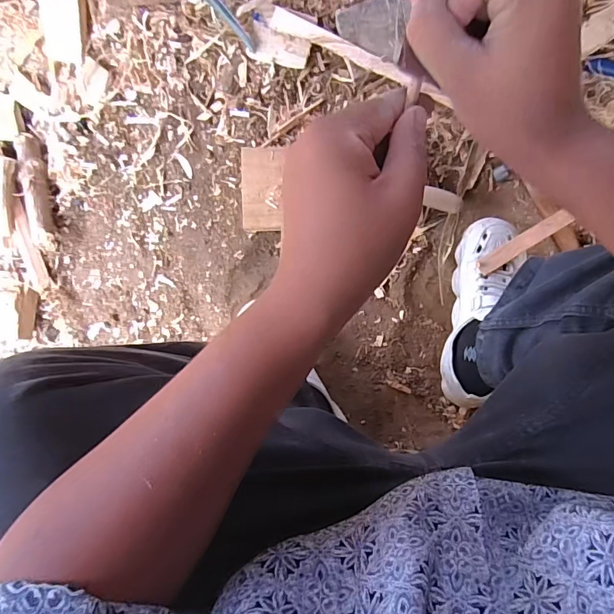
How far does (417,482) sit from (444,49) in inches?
10.70

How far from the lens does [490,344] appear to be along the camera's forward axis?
542 mm

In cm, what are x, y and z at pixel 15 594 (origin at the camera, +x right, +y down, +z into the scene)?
(-12.4, 12.5, 20.6)

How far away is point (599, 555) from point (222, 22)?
811 mm

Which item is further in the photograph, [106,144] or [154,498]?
[106,144]

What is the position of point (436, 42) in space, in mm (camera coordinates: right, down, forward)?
(70, -141, 232)

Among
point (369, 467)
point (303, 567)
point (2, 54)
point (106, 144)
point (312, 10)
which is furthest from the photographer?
point (2, 54)

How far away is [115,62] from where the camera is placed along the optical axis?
77.9 cm

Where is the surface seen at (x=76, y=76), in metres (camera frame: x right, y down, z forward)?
(-0.382, -0.390, 0.807)

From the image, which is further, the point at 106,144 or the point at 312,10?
the point at 106,144

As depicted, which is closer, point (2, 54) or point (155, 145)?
point (155, 145)

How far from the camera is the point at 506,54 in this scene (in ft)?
0.706

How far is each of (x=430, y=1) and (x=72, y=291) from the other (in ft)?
2.667

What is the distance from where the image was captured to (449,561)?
9.91 inches

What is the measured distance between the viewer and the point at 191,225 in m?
0.762

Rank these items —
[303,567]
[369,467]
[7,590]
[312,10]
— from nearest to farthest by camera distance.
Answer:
[7,590] → [303,567] → [369,467] → [312,10]

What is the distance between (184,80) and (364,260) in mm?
663

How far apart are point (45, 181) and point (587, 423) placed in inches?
36.20

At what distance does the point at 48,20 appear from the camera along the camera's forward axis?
2.729ft

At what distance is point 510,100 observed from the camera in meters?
0.225

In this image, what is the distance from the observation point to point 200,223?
0.754 metres

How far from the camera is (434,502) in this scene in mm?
285

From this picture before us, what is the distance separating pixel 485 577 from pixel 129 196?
0.758 m
